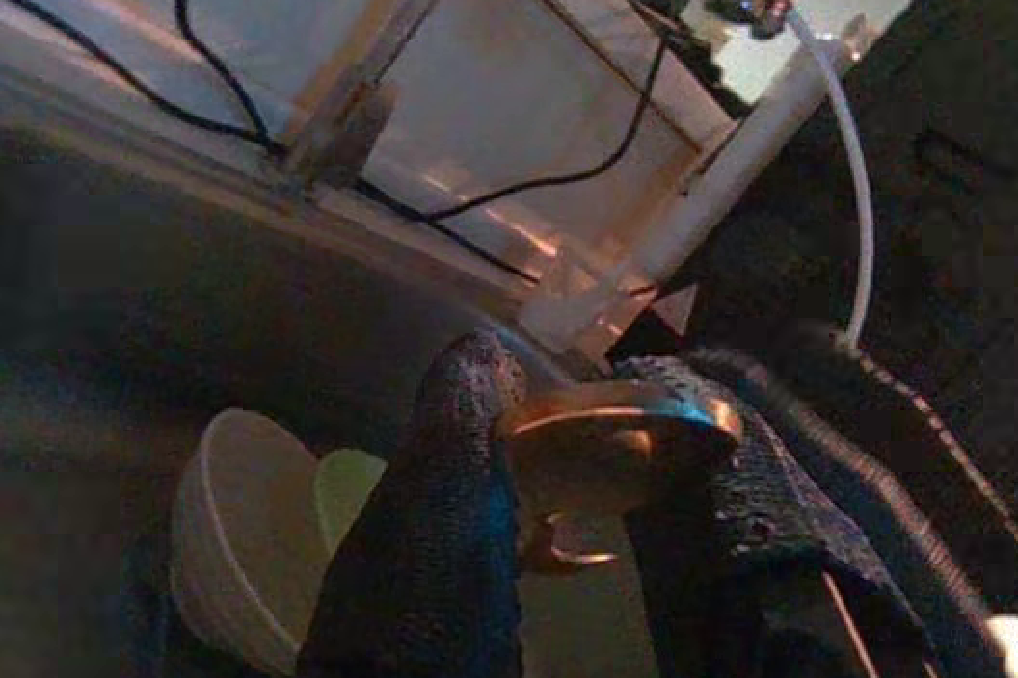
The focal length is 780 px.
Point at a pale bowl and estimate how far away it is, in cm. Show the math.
Pixel: (247, 528)
Endpoints: (218, 646), (281, 427)
Apparent span = √((281 − 218)² + (646 − 427)²) = 228 px
Actual span ≈ 12.5 cm
Distance = focal length × actual span / apparent span = 780 × 12.5 / 228 = 42.8 cm
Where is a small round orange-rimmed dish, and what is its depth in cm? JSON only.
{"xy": [614, 432], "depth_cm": 7.5}
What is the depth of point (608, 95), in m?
0.66
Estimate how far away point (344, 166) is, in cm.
45.2
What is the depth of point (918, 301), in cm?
50.2
